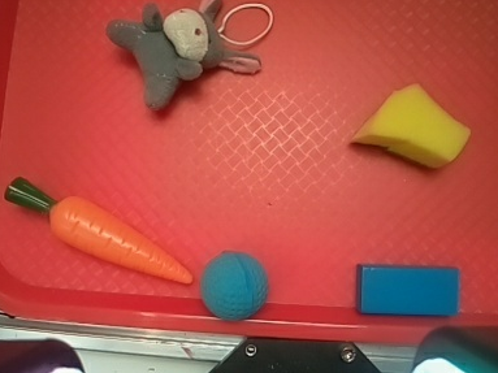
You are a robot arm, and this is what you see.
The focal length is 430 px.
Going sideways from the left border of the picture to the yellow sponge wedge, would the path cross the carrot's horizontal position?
yes
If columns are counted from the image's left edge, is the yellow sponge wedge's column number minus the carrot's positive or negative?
positive
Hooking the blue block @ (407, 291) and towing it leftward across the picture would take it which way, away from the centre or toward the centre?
toward the centre
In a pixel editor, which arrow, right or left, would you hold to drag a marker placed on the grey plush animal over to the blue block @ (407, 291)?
right
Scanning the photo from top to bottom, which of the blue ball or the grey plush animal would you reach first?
the grey plush animal
